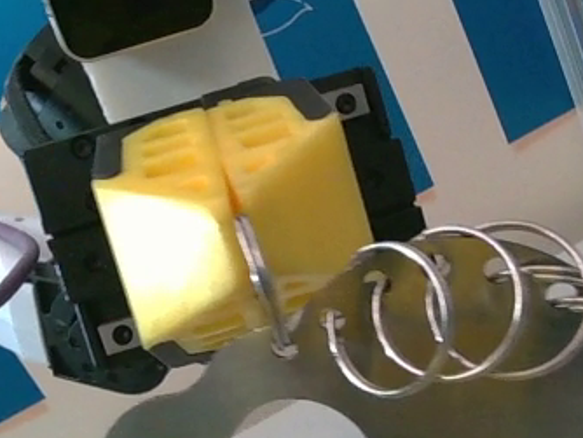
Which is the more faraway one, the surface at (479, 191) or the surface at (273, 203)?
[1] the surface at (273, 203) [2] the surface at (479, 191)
2

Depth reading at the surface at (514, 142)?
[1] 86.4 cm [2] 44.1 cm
1

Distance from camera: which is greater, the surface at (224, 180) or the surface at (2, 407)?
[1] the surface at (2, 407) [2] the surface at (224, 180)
1

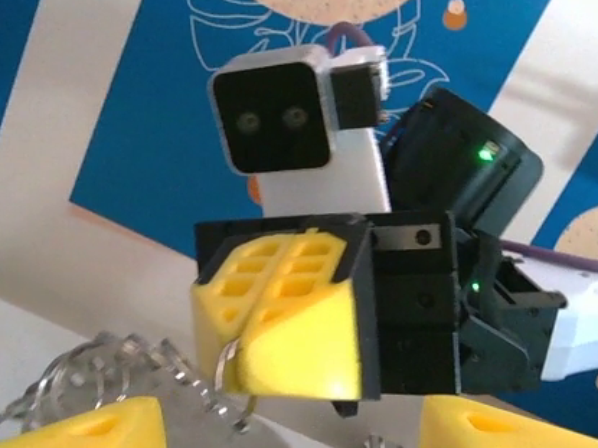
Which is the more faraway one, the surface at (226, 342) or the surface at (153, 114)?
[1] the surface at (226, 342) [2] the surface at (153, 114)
2

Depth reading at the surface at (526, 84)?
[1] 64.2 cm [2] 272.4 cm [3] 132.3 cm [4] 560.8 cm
1

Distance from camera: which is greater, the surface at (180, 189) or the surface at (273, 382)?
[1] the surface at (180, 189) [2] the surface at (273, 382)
1

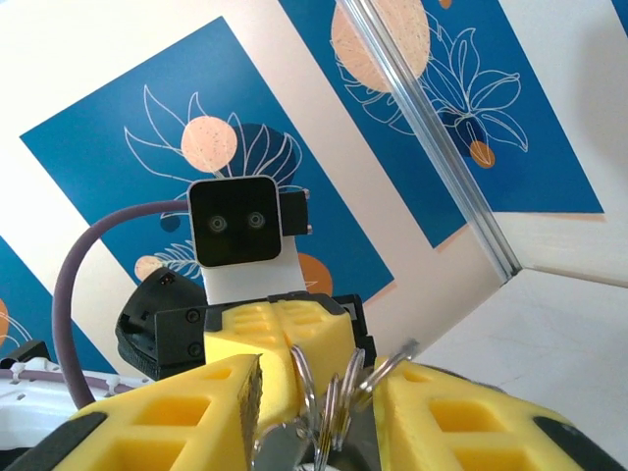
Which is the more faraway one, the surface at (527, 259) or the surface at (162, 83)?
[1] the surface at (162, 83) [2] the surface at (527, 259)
2

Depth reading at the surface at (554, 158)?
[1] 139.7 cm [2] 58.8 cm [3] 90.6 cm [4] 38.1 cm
2

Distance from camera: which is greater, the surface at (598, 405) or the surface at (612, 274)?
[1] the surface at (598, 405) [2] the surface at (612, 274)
2

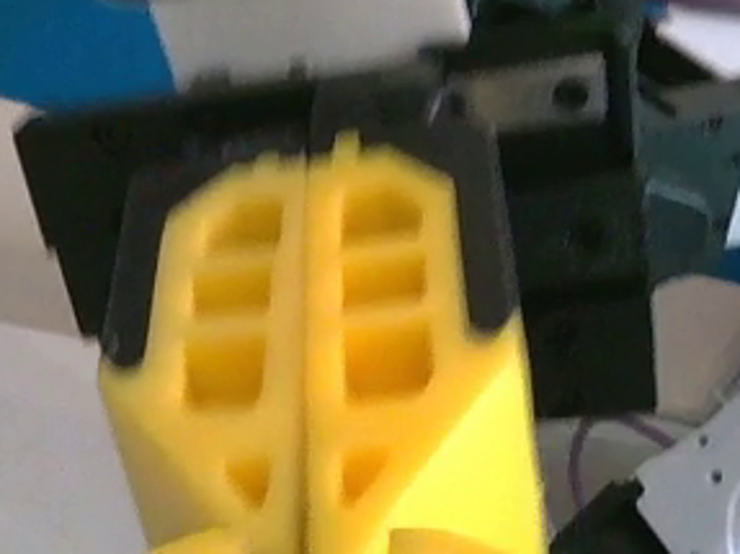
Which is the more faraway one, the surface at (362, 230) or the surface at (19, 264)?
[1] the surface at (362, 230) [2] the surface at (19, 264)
2

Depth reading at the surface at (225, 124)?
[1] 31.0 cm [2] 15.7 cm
2

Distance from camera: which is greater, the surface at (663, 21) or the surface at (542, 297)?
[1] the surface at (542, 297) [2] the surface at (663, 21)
2

